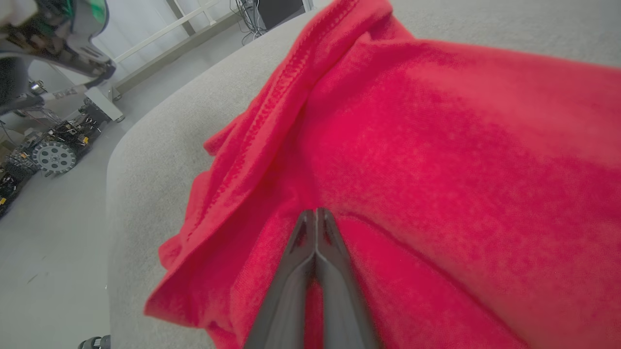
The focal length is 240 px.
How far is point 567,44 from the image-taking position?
14.0 cm

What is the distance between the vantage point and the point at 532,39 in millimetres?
150

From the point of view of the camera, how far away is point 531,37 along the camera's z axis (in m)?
0.151
